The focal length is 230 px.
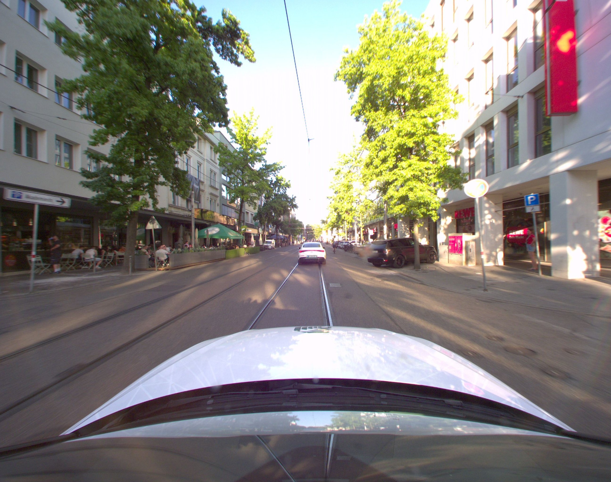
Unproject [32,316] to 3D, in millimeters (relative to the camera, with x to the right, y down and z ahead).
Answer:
(-5958, 1632, 4913)

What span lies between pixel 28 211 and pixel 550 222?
22.8m

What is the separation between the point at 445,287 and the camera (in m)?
7.72

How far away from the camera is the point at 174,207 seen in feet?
72.8

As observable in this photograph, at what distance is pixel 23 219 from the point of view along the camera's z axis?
13075 millimetres

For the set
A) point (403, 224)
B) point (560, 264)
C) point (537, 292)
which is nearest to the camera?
point (537, 292)

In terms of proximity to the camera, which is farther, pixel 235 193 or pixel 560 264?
pixel 235 193

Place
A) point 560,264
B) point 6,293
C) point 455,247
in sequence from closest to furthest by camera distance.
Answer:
point 6,293 → point 560,264 → point 455,247

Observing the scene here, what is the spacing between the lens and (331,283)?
837 centimetres

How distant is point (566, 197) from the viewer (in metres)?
8.12

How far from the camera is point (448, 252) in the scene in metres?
14.2

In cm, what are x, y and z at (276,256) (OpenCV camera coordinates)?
(-345, 172, 2354)

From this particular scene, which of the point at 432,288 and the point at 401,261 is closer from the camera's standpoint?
the point at 432,288

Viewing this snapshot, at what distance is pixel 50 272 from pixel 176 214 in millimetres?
12201

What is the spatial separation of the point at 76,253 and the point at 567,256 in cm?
2270

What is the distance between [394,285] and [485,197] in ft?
27.8

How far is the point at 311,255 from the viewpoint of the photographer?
550 inches

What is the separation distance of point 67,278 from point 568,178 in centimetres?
2017

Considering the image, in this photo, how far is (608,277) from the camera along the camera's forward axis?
789cm

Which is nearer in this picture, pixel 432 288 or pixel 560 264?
pixel 432 288

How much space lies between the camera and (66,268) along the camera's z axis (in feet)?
41.6

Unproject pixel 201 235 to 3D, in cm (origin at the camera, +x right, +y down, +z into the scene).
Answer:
(-1040, -38, 2192)

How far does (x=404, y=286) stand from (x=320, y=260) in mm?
6761
